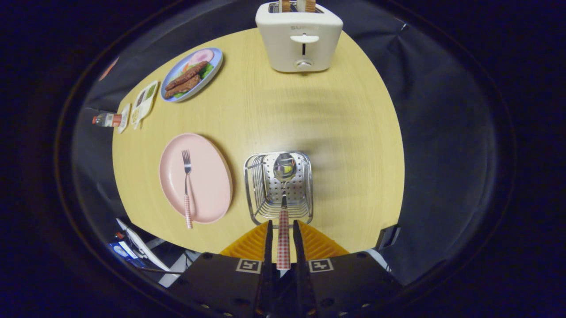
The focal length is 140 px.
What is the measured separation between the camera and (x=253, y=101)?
0.850ft

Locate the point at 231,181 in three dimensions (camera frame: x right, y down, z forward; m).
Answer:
(-0.103, 0.042, 0.250)

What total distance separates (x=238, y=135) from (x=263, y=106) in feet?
0.273

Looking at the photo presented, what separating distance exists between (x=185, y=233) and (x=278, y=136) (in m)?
0.404

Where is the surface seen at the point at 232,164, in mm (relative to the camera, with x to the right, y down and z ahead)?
(-105, 7, 263)

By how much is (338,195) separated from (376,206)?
10.5cm

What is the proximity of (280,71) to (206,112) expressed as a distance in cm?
19.0

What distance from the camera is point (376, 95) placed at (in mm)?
251

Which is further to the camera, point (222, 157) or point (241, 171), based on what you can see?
point (241, 171)

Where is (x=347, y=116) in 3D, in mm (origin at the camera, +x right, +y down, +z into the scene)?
(122, -105, 256)

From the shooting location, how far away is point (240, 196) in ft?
0.869

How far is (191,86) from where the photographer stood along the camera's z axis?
0.216 m

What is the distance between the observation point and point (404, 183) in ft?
0.841

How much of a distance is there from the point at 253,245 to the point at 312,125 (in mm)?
240

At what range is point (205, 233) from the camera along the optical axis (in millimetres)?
272

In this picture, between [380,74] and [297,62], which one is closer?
[297,62]

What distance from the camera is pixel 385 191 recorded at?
0.257 m

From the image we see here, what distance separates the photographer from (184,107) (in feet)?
0.853

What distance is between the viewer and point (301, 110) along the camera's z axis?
25.8cm

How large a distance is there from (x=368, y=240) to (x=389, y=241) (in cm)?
7.9
